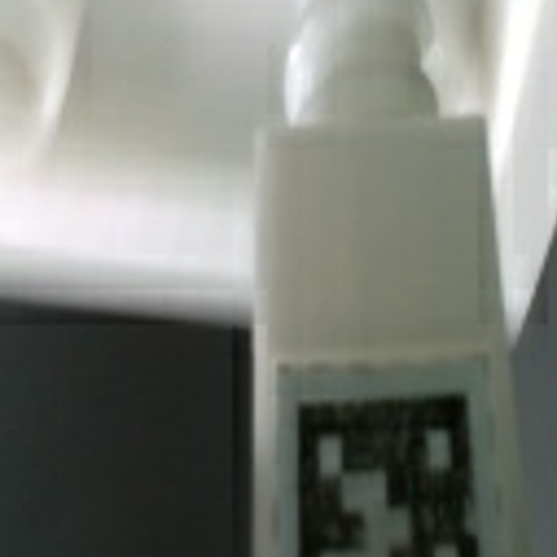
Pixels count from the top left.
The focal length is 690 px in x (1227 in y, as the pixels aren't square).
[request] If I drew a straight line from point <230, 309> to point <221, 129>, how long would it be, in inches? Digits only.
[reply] 1.6
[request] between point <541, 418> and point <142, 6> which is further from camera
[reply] point <541, 418>
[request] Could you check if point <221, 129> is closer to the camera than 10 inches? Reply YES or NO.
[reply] YES
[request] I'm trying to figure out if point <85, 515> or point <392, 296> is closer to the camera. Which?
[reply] point <392, 296>
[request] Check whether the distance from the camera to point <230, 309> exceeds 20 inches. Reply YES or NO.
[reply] NO
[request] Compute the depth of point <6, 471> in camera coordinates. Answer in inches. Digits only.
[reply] 10.5
